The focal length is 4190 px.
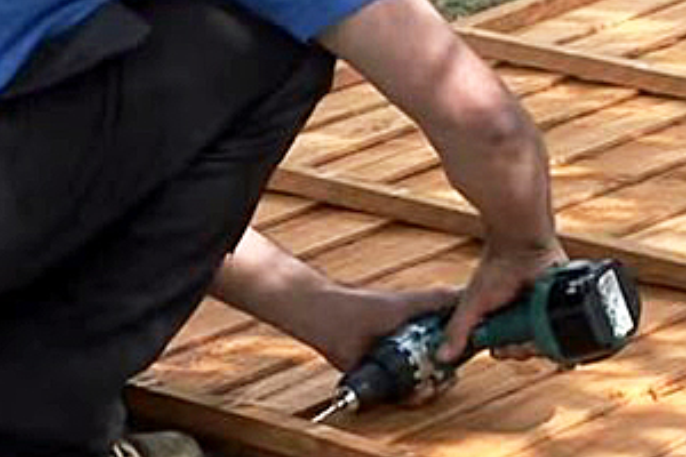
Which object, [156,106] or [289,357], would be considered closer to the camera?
[156,106]

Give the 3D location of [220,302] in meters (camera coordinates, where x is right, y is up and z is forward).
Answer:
(-0.18, -0.11, 6.12)

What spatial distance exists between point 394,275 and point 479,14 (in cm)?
188

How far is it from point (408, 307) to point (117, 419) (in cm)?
49

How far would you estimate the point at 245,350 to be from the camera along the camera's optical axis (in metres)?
6.01

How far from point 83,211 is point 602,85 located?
2715 mm

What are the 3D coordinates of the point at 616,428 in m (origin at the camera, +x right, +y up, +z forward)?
(0.36, -0.27, 5.59)

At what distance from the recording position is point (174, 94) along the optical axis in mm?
5039

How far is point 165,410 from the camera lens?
18.5 ft

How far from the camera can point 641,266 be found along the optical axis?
6263 millimetres

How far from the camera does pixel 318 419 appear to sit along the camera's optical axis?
220 inches

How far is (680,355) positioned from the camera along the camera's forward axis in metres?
5.90

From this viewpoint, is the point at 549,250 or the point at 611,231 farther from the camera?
the point at 611,231

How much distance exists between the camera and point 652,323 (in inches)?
238

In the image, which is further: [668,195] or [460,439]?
[668,195]

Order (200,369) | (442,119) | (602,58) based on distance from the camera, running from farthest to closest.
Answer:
(602,58) > (200,369) > (442,119)

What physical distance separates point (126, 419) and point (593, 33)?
259 centimetres

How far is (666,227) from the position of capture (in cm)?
662

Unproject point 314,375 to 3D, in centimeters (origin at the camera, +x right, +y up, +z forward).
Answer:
(-4, -21, 585)

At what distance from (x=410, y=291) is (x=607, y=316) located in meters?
0.89

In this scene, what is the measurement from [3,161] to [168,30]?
25 centimetres

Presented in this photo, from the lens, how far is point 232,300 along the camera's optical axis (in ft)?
18.6

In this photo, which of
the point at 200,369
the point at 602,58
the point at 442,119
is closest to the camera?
the point at 442,119
